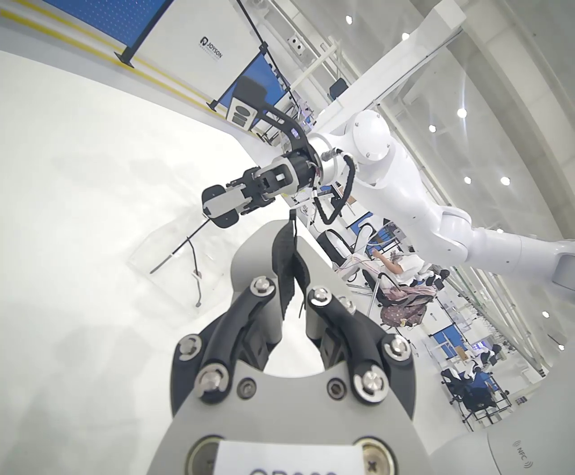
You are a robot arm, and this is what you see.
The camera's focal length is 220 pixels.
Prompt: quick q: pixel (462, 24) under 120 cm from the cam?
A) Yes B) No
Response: B

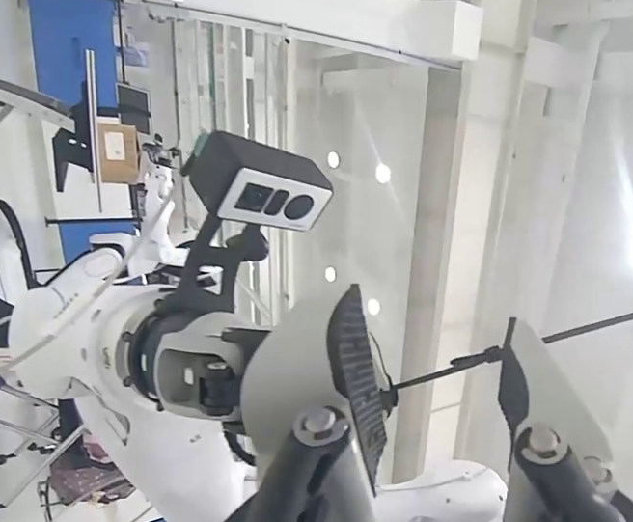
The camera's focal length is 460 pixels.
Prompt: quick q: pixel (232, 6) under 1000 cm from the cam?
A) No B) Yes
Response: B

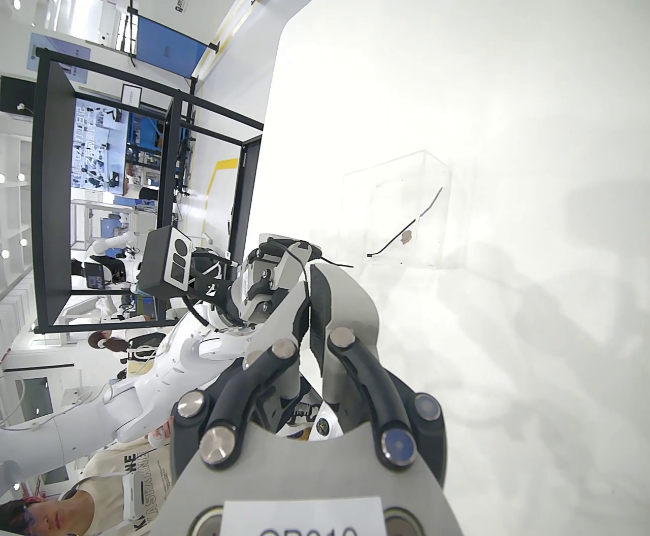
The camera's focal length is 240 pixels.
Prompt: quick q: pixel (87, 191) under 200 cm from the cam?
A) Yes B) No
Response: B

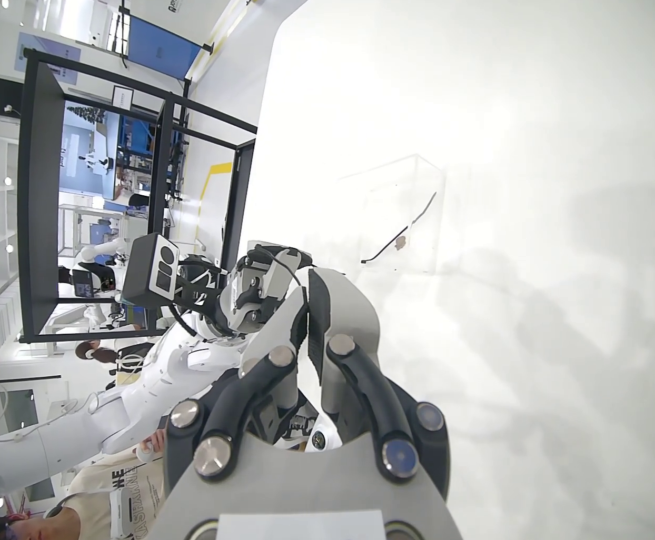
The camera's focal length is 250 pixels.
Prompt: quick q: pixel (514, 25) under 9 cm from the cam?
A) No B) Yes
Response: A

